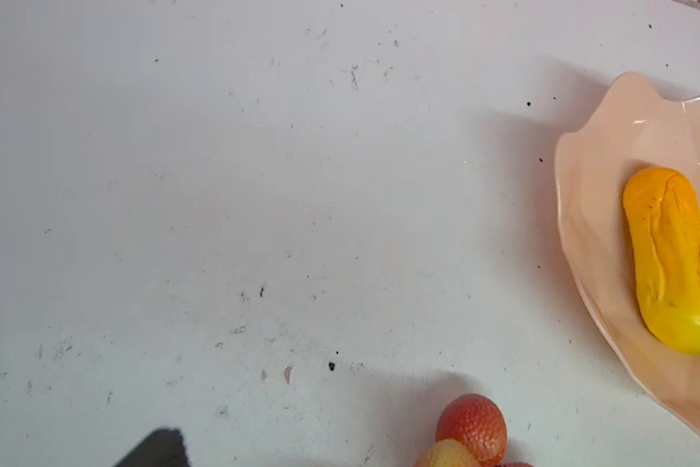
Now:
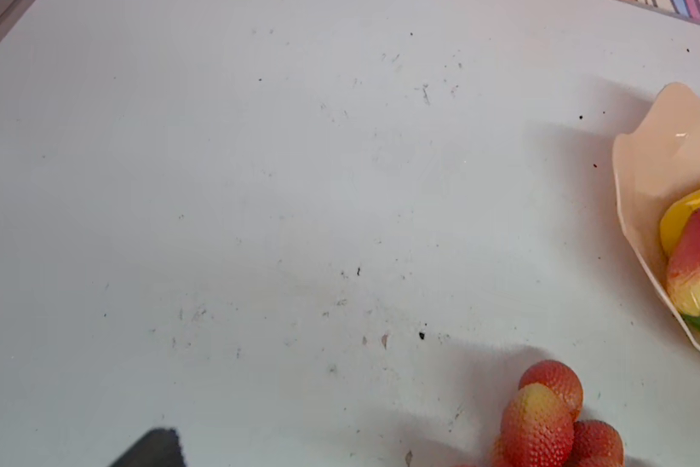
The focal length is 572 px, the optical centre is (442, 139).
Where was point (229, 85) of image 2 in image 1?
[119, 67]
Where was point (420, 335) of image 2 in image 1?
[329, 365]
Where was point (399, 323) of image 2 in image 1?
[306, 352]
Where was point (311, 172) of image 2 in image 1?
[213, 172]
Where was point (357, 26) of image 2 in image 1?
out of view
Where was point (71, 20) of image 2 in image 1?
out of view
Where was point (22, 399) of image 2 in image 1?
out of view
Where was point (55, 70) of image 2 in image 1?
out of view
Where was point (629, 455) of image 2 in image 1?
out of view
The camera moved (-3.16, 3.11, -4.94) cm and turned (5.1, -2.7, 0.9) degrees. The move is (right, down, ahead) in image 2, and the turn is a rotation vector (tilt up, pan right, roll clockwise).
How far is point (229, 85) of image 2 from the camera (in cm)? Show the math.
Same point in image 1: (119, 67)
Lens distortion: small
With the camera's turn undone = (119, 67) rotated by (-5.1, 2.7, -0.9) degrees = (155, 124)
Shift in x = 155 − 229 = -74 px
Pixels from centre = 155 − 442 = -287 px
Depth = (focal length × move right − pixels from centre × move ahead) / shift = (572 × (-3.16) − (-287) × (-4.94)) / (-74) = (-1807.52 − 1417.78) / (-74) = -3225.3 / (-74) = 43.6 cm
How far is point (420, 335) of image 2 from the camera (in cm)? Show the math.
Same point in image 1: (329, 365)
Lens distortion: small, but non-square pixels can throw off triangulation
Depth by eye ≈ 35.8 cm
